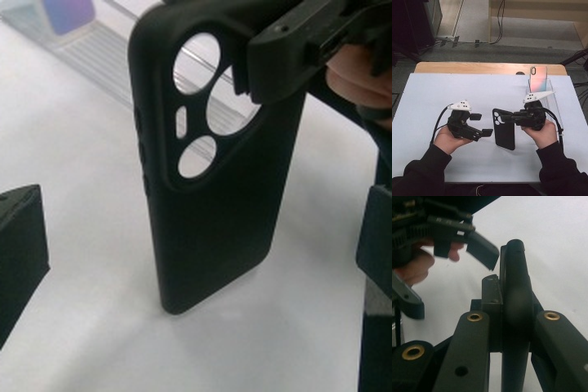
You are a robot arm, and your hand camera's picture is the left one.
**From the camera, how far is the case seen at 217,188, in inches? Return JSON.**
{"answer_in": 6.2}

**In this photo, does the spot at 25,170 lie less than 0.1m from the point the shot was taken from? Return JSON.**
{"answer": false}

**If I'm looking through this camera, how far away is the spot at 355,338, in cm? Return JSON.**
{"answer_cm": 26.6}

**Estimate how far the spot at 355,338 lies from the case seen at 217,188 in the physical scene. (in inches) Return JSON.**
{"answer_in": 7.2}

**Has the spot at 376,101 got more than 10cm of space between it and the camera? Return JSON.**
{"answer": true}

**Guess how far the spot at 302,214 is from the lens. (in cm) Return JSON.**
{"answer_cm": 32.7}

